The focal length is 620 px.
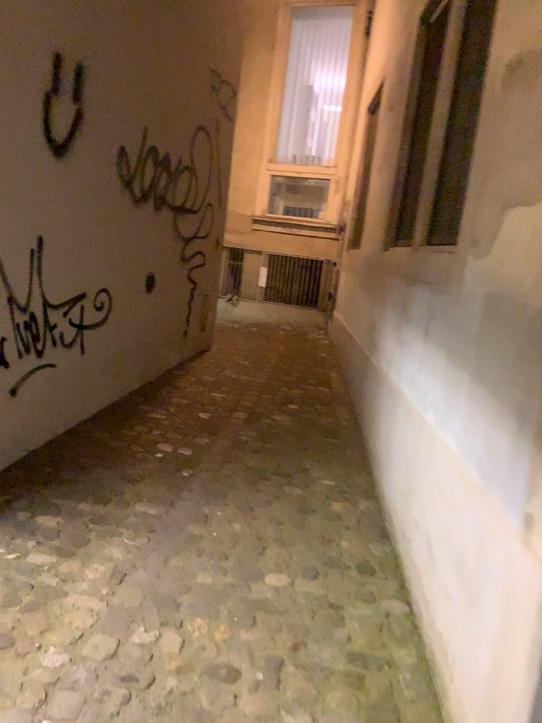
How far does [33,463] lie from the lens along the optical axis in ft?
9.07

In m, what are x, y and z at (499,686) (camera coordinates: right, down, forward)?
(0.48, 0.69, 1.33)

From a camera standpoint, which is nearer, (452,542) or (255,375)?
(452,542)

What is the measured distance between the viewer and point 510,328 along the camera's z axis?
1575 mm

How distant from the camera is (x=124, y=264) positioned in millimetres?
3412

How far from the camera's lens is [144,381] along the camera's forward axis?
13.0ft

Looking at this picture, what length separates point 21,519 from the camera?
2.32 meters

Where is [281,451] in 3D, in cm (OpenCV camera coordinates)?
(6, 48, 328)

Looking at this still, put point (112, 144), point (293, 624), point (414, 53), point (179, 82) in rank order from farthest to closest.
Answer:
point (414, 53) > point (179, 82) > point (112, 144) > point (293, 624)

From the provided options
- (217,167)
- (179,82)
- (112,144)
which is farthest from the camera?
(217,167)

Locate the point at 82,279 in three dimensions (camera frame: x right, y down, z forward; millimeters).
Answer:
(-916, -402, 3020)

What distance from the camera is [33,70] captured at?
2.40 metres

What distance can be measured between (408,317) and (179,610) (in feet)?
5.33

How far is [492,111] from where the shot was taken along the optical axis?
2.02m

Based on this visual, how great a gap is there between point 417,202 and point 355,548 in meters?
1.83

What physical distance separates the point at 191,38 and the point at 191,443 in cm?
244

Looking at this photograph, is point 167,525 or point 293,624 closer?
point 293,624

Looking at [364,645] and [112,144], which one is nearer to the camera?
[364,645]

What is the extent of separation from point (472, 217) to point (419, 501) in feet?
3.27

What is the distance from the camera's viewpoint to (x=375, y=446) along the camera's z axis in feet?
10.5

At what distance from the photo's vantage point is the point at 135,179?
3.36m

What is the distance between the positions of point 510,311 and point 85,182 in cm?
209

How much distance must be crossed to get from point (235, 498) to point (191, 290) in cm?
224
